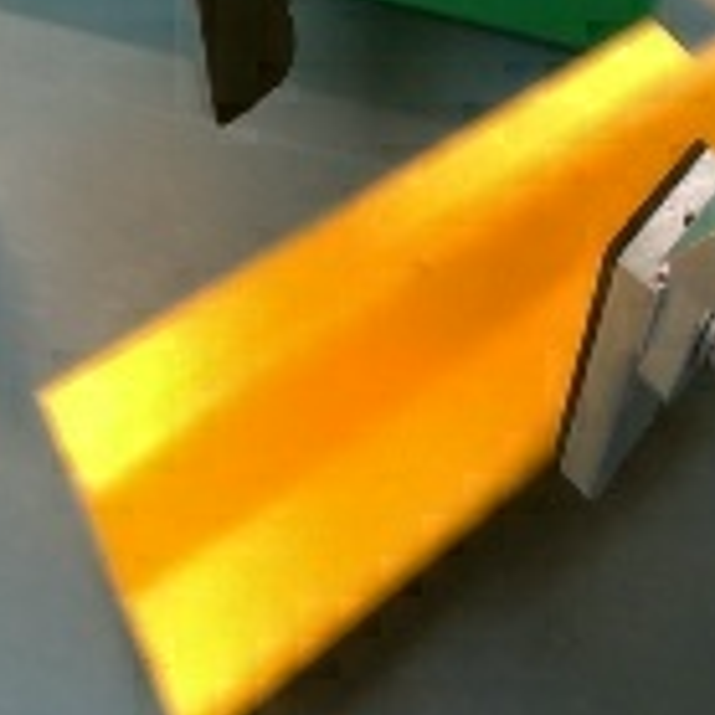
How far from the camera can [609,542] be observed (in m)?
0.165

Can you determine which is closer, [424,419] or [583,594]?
[424,419]

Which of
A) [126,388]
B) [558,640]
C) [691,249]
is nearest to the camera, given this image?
[691,249]

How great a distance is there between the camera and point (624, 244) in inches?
4.65

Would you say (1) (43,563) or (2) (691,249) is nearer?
(2) (691,249)

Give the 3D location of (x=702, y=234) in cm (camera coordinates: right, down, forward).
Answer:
(4.7, -1.3, 10.8)

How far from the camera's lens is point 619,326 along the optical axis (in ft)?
0.397

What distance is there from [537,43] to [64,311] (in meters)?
0.145

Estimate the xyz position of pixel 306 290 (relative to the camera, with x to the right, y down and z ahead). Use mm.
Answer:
(-9, -9, 145)

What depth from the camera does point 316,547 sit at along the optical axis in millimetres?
125

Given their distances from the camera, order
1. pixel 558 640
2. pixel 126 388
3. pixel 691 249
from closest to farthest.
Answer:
1. pixel 691 249
2. pixel 126 388
3. pixel 558 640

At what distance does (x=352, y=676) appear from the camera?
15.1 centimetres

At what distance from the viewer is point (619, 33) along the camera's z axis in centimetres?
22.8

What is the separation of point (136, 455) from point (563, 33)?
0.170 metres

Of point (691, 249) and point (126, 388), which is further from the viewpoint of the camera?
point (126, 388)

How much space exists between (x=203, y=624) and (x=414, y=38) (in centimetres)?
15.8

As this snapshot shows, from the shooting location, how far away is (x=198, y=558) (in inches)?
4.84

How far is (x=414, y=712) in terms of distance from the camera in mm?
148

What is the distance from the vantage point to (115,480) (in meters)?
0.113

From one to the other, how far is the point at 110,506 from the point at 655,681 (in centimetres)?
10.5

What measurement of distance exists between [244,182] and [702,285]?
0.413 ft

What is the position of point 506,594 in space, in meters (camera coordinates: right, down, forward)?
(0.030, 0.036, 0.160)

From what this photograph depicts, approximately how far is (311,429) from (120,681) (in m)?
0.056
